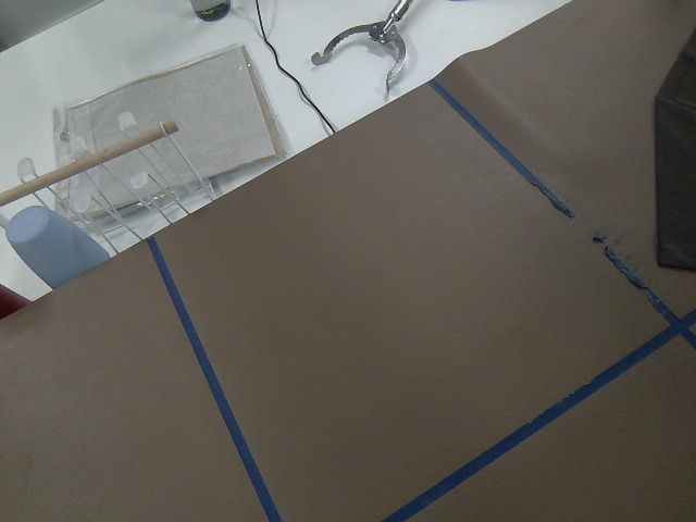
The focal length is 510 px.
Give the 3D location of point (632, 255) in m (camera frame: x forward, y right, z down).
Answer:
(0.502, 0.282, -0.009)

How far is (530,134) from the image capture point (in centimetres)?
58.7

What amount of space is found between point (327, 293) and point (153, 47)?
0.659 meters

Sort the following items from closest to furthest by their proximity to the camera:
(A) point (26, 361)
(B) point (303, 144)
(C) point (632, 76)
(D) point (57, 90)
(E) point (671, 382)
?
(E) point (671, 382) → (A) point (26, 361) → (C) point (632, 76) → (B) point (303, 144) → (D) point (57, 90)

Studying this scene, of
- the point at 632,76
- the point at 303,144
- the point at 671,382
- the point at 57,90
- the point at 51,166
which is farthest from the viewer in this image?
the point at 57,90

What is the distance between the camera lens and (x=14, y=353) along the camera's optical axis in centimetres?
55.5

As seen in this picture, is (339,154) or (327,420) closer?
(327,420)

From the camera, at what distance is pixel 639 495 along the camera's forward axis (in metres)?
0.407

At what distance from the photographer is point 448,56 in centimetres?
81.0

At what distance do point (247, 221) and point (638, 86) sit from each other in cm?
48.9

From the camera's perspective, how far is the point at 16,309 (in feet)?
2.029

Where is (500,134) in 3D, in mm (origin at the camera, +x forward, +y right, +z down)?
(594, 179, -152)

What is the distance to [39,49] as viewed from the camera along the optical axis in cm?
96.0

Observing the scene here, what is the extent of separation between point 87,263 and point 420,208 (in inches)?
15.56

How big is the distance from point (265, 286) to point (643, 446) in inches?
15.01

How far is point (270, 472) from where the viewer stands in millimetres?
459

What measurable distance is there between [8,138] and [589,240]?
917 mm

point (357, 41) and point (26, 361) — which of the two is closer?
point (26, 361)

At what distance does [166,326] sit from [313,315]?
0.527ft

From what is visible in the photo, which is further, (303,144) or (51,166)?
(51,166)

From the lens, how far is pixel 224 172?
0.752 metres

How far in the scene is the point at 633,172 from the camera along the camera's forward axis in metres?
0.545

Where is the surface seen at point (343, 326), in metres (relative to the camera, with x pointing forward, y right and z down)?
(0.513, -0.005, 0.064)
